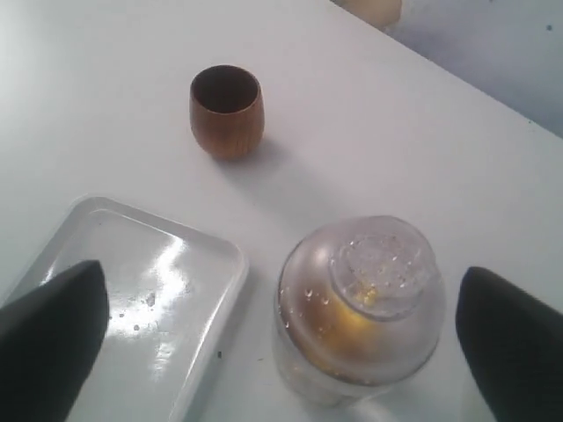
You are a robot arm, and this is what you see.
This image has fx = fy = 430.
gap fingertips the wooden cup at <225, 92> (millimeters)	343
